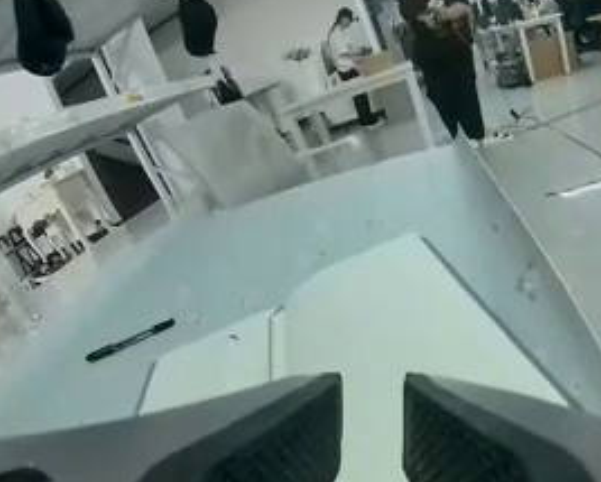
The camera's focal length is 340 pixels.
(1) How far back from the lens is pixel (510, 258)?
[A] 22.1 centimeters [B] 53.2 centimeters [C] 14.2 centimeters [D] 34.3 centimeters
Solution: [A]
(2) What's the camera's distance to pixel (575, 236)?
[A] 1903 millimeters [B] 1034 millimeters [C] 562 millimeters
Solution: [B]
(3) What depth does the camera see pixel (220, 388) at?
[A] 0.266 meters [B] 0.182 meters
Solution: [A]
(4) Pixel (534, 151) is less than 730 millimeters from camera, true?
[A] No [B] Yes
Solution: [A]
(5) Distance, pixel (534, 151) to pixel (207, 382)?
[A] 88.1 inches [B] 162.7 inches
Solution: [A]
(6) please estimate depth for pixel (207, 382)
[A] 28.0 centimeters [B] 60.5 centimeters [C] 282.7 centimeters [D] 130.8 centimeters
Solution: [A]
